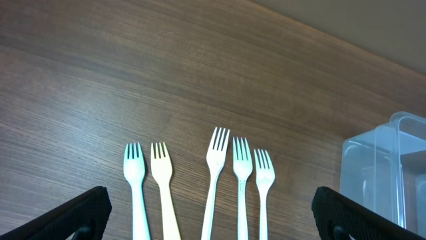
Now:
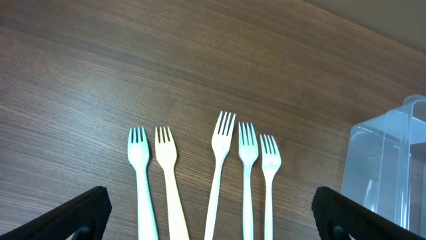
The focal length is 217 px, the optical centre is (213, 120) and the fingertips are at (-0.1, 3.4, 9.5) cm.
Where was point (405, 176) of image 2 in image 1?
[396, 188]
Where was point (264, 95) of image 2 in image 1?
[258, 111]
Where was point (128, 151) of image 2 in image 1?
[124, 166]
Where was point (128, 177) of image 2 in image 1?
[124, 193]
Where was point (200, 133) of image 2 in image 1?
[195, 148]
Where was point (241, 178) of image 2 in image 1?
[235, 193]
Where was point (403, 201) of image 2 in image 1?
[398, 212]
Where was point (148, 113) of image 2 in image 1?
[144, 129]
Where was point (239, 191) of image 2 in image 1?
[234, 205]
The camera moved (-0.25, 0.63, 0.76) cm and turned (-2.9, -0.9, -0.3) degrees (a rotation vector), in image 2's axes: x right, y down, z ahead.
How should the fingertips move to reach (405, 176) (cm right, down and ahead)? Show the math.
Match in image 1: (396, 188)
Lens distortion: small
Without the rotation = (396, 188) rotated by (2.9, 0.9, 0.3) degrees = (399, 178)
Disparity in x = 399 - 405 = -6 px, too small to triangulate
Estimated depth ≈ 23.3 cm
Right of the camera ≈ 20.9 cm
Down from the camera ≈ 6.1 cm
From the fingertips = (right, down, depth) - fingertips = (20.9, 6.1, 23.3) - (-0.1, 3.4, 9.5) = (21.0, 2.7, 13.8) cm
Between the fingers? no
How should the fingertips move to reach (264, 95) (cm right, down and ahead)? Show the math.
Match in image 1: (258, 111)
Lens distortion: small
Without the rotation = (258, 111) rotated by (2.9, 0.9, 0.3) degrees = (262, 100)
Disparity in y = 100 - 95 = 5 px, too small to triangulate
Estimated depth ≈ 33.7 cm
Right of the camera = (x - centre x) × depth / focal length = (264 - 213) × 33.7 / 217 = 7.9 cm
Down from the camera = (y - centre y) × depth / focal length = (95 - 120) × 33.7 / 217 = -3.9 cm
From the fingertips = (right, down, depth) - fingertips = (7.9, -3.9, 33.7) - (-0.1, 3.4, 9.5) = (8.0, -7.3, 24.2) cm
Between the fingers? no
